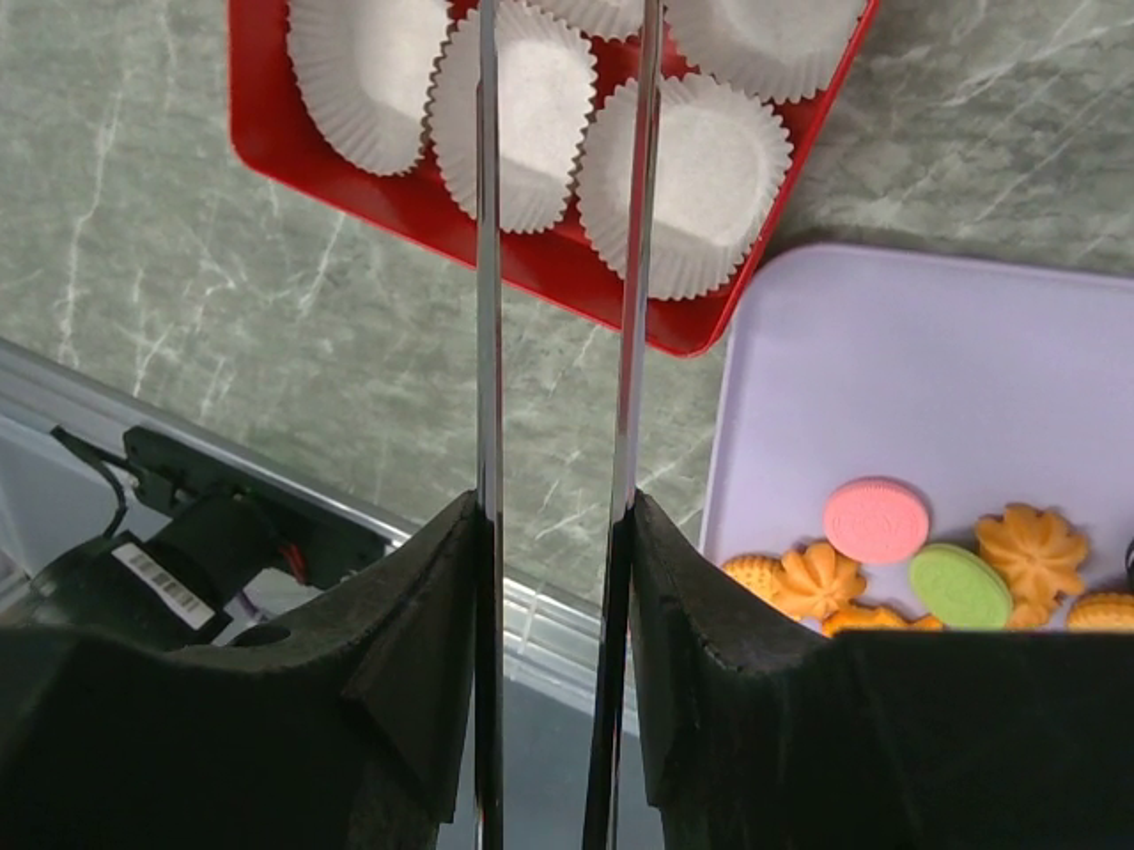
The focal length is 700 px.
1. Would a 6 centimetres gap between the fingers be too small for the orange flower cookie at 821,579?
No.
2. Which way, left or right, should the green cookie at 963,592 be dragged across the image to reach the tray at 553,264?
left
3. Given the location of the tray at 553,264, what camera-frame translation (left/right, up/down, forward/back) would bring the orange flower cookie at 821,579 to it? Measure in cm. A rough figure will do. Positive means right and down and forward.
-12, -14, -6
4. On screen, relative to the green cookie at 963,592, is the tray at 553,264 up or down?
up
